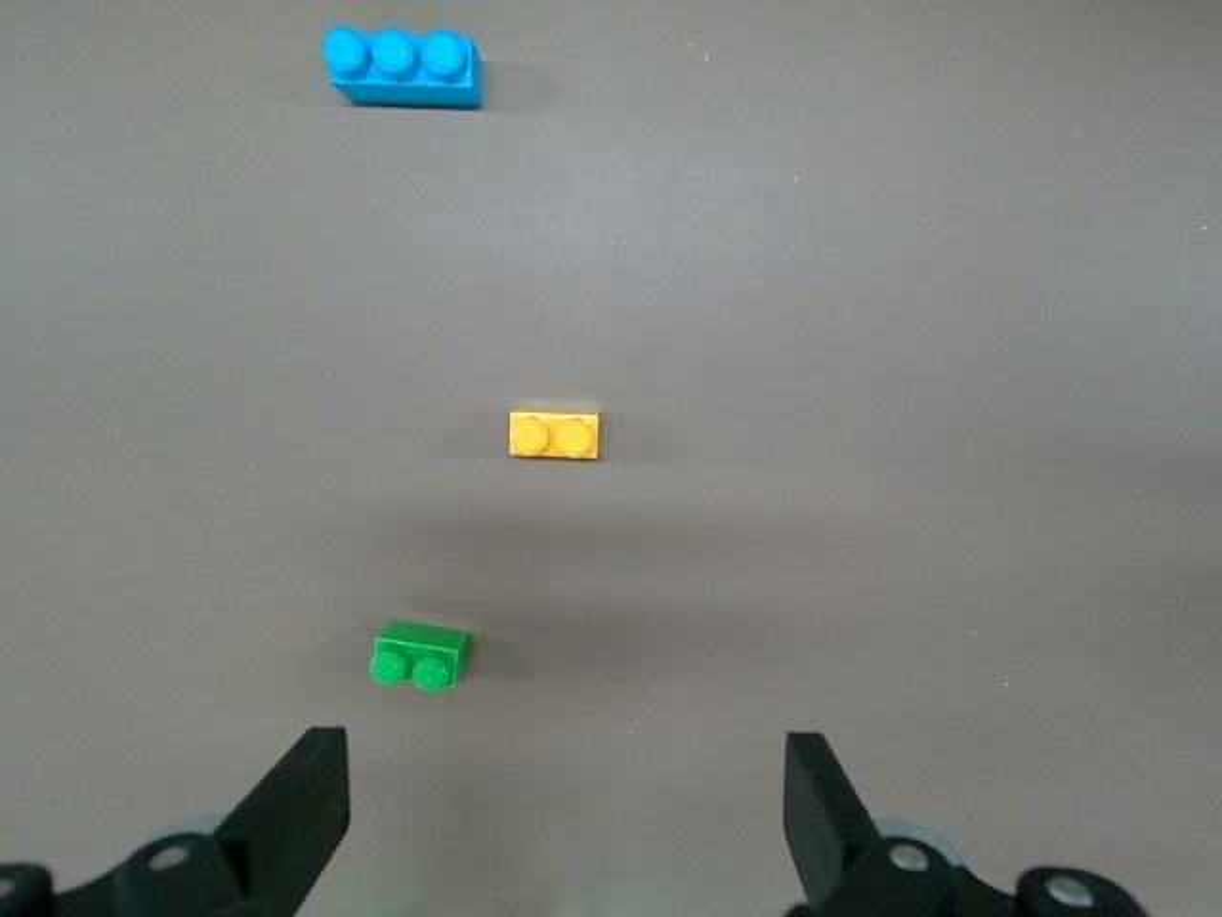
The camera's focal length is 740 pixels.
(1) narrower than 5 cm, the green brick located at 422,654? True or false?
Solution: False.
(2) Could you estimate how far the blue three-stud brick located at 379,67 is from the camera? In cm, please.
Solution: 46.4
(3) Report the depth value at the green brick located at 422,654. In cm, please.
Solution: 54.0
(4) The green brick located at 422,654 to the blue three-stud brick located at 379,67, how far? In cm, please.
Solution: 39.6
